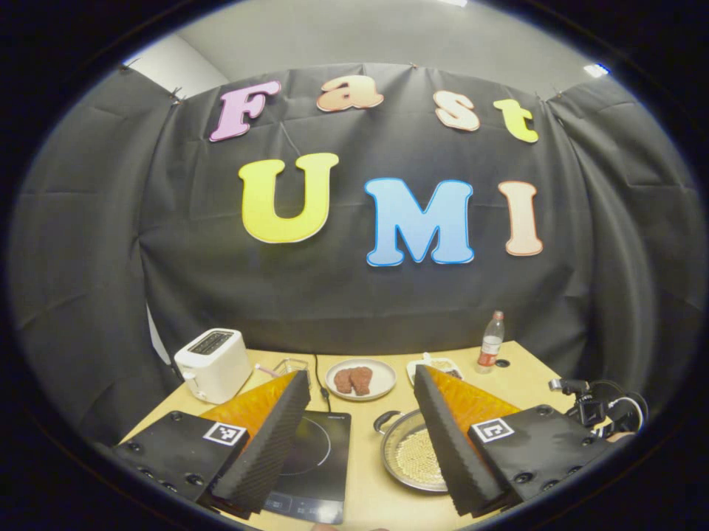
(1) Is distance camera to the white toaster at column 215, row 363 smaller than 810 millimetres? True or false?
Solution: true
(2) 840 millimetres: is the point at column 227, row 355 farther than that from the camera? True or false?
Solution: false
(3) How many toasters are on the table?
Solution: One toaster.
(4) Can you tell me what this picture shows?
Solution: A fisheye view of two gripper jaws over a wooden table with a toaster, a cooktop, a pan, dishes of food and a bottle, in front of a black curtain with colorful letters.
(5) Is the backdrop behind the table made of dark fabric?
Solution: Yes, it is.
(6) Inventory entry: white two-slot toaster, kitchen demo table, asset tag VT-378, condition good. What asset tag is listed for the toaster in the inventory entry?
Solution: VT-378
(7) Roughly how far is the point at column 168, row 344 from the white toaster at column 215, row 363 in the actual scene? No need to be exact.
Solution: 674 millimetres
